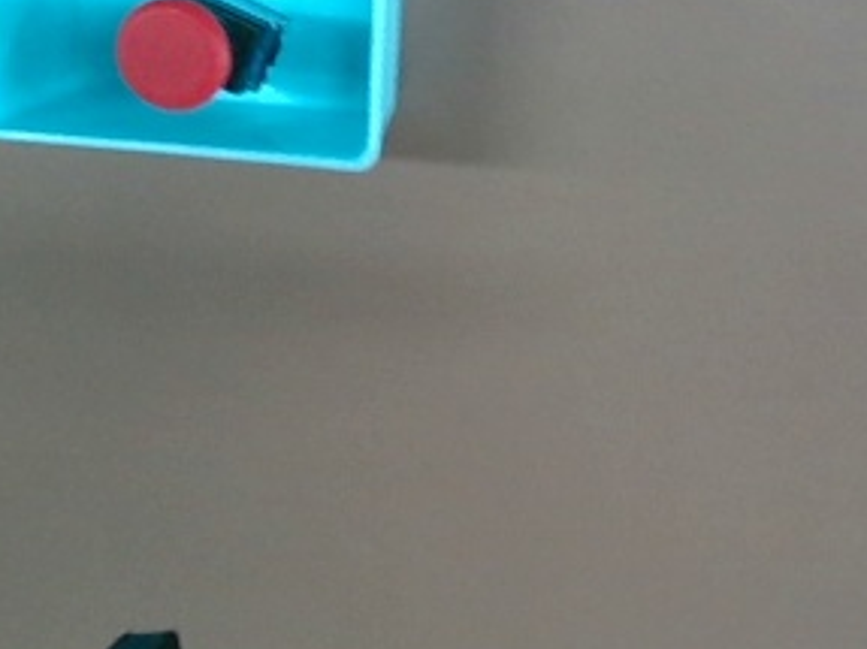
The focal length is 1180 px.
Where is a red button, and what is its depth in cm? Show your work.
Position in the image: (173, 49)
Edges: (119, 54), (231, 54)
Span in the image = 231 - 119 = 112 px
Physical span: about 3.8 cm
Depth = focal length * physical span / span in the image = 1180 * 3.8 / 112 = 40.0 cm
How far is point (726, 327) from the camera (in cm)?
49.9
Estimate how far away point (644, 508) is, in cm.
51.7
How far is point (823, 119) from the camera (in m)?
0.480
